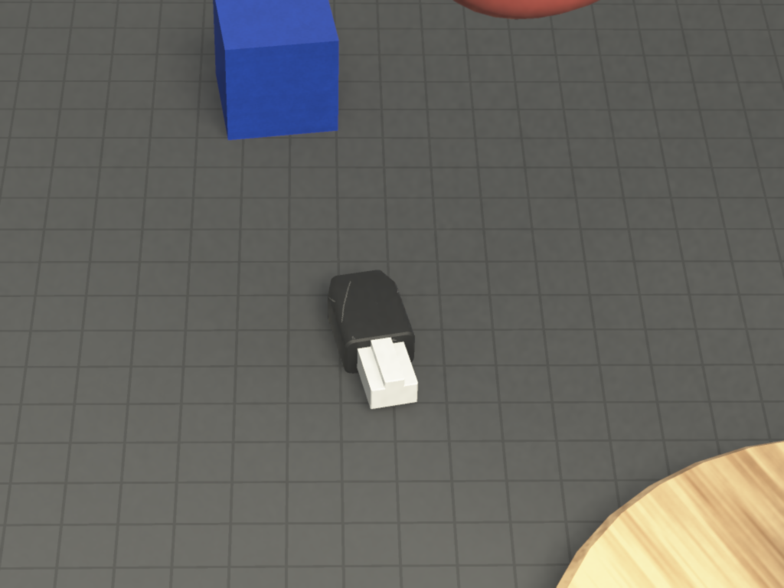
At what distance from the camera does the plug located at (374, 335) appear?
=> 53.9 centimetres
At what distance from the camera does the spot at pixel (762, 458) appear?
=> 50.8 centimetres
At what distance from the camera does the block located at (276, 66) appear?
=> 59.8 centimetres
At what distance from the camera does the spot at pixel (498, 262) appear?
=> 57.7 centimetres
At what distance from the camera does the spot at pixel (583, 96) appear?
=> 63.1 centimetres
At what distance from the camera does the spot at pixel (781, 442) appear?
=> 51.3 centimetres
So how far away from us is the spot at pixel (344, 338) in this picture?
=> 53.9 centimetres
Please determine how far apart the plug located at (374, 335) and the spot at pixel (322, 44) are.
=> 9.7 centimetres
